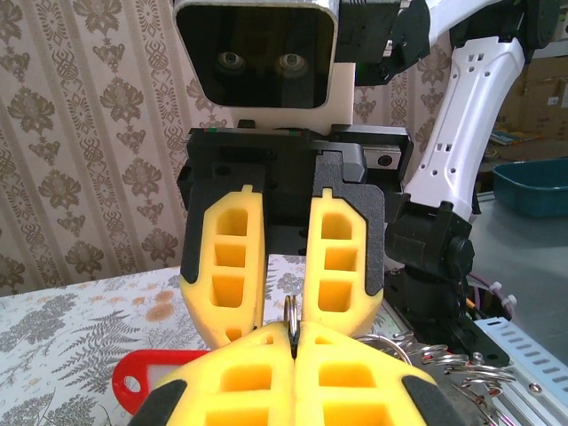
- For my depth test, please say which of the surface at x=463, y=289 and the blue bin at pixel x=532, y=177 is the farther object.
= blue bin at pixel x=532, y=177
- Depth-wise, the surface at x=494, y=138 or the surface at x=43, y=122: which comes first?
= surface at x=43, y=122
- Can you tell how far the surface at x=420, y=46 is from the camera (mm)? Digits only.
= 225
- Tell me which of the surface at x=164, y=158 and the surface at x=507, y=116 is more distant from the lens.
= surface at x=507, y=116
